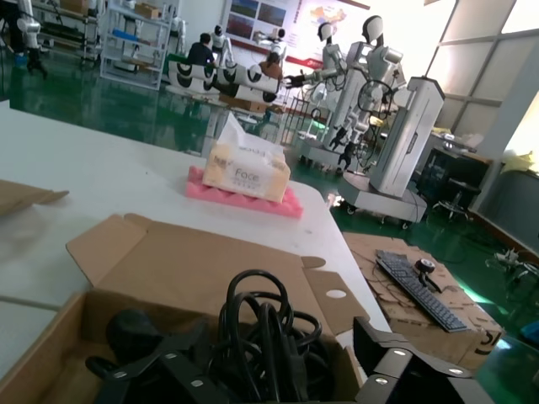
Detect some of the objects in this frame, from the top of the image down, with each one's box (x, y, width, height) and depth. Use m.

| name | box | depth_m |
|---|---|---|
| brown cardboard piece | [219, 94, 49, 19] | 1.981 |
| pink foam tray | [185, 166, 118, 52] | 0.664 |
| black stool | [433, 178, 48, 42] | 3.289 |
| brown cardboard piece | [0, 180, 69, 36] | 0.451 |
| open cardboard box | [0, 215, 368, 189] | 0.360 |
| brown cardboard piece | [67, 215, 301, 120] | 0.377 |
| brown cardboard piece | [344, 233, 160, 137] | 1.249 |
| black keyboard | [376, 250, 92, 82] | 1.479 |

